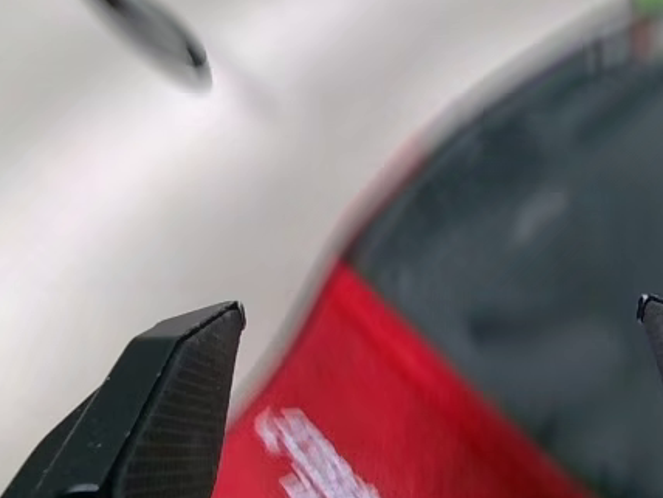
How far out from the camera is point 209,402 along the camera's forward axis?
8.8 cm

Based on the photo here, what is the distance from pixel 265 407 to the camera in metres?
0.182

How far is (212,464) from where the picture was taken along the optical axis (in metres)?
0.089

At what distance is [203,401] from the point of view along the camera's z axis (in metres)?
0.085

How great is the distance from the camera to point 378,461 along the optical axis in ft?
0.542

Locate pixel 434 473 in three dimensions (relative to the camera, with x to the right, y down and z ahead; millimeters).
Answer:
(28, 60, 160)

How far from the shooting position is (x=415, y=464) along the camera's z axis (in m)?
0.163

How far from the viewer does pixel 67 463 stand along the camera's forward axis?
6.2 centimetres

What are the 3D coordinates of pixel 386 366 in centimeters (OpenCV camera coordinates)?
(1.7, 3.5, 18.0)

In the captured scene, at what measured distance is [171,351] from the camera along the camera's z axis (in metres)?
0.077

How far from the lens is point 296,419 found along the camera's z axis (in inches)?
6.99

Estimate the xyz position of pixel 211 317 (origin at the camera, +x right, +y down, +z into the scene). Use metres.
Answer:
(-0.018, 0.010, 0.093)

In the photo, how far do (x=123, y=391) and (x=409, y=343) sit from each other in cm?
12.1
